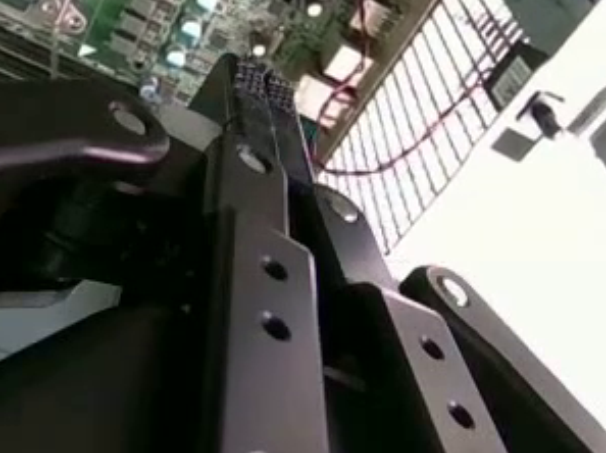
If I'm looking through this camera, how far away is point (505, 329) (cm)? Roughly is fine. Estimated at 13 cm.
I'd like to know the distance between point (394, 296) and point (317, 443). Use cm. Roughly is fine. The distance is about 4 cm.
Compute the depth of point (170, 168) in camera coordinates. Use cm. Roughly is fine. It's about 12 cm away.
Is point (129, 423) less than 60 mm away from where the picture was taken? No
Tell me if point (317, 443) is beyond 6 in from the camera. No
